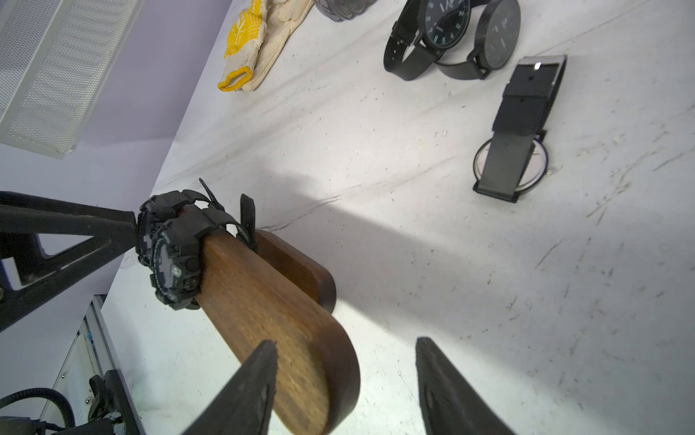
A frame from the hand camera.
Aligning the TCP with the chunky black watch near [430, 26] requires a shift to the right.
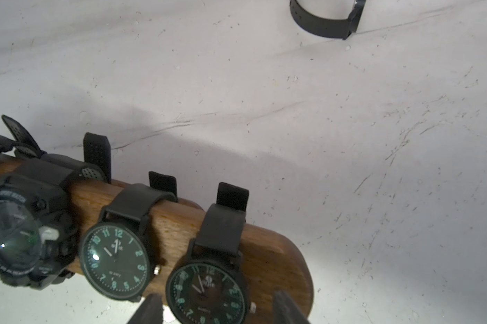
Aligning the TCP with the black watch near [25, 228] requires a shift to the left.
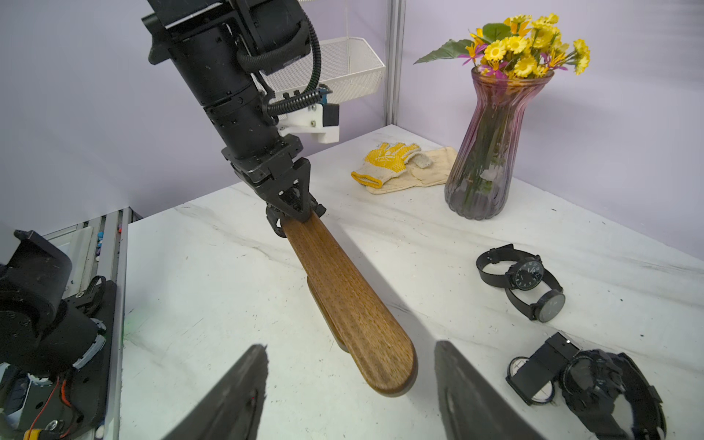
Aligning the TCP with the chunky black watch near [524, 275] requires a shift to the right.
